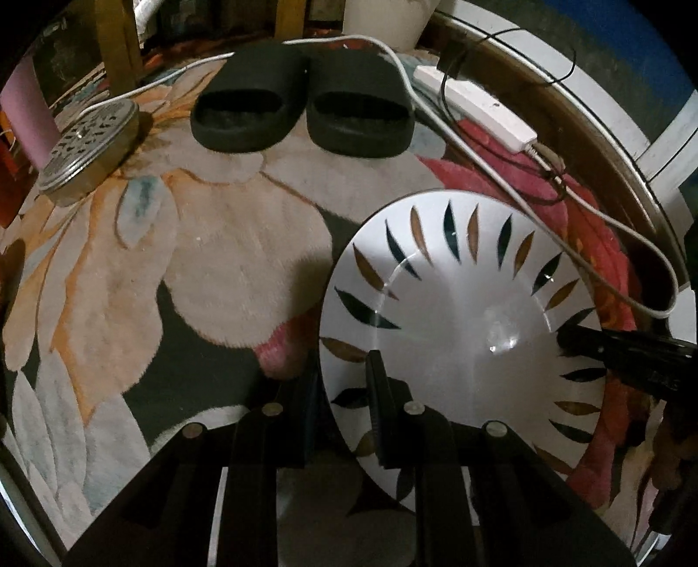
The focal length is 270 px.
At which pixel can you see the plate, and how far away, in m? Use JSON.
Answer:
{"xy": [463, 314], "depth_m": 0.156}

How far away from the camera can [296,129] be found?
20.3cm

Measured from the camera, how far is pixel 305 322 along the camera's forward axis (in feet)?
0.473

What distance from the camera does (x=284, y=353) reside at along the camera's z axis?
0.136 metres

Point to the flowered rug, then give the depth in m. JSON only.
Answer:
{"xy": [226, 261], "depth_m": 0.149}

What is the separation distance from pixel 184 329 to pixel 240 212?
0.274 ft

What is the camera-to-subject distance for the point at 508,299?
164 millimetres

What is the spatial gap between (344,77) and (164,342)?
0.794 feet

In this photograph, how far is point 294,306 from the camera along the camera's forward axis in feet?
0.480

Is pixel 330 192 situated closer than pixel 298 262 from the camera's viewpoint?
No

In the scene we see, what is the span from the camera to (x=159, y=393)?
0.114 meters

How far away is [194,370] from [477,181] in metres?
0.270

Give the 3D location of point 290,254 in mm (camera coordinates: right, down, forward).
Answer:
(-34, -22, 158)

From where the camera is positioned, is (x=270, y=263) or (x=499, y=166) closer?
(x=270, y=263)

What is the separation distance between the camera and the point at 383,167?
0.655 feet

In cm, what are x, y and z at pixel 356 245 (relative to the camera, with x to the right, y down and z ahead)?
(0.5, -2.3, 13.7)

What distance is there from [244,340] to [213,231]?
0.074m

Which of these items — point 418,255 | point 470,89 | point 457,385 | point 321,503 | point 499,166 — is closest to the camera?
point 321,503

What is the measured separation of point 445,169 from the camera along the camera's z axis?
214mm
